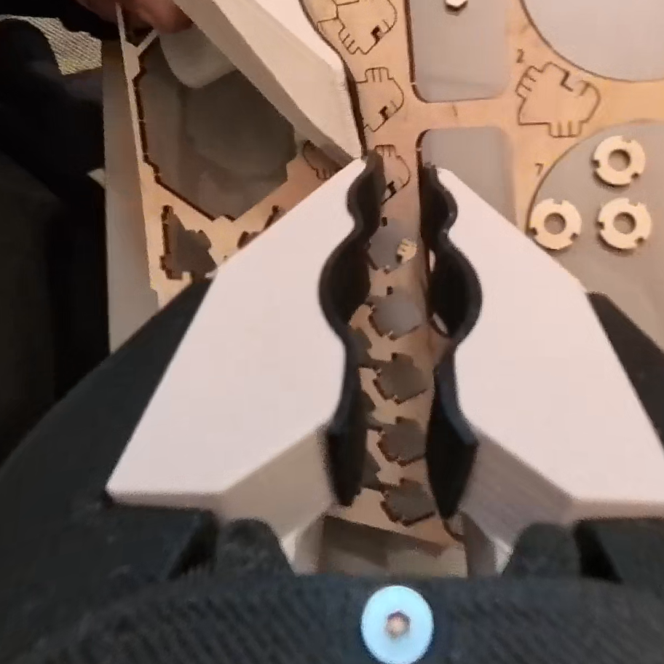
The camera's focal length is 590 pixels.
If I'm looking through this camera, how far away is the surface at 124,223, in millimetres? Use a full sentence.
The surface at 124,223 has a depth from the camera of 231 millimetres.
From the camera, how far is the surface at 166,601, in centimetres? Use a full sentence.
The distance from the camera to the surface at 166,601 is 5.9 centimetres.
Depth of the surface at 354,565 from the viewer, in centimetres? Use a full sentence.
The range from the camera to the surface at 354,565 is 21.6 centimetres.
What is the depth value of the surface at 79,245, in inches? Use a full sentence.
From where the picture was taken, the surface at 79,245 is about 9.8 inches away.
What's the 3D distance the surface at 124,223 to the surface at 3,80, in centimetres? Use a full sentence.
distance from the surface at 124,223 to the surface at 3,80 is roughly 19.6 centimetres
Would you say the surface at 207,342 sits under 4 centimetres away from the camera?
Nope
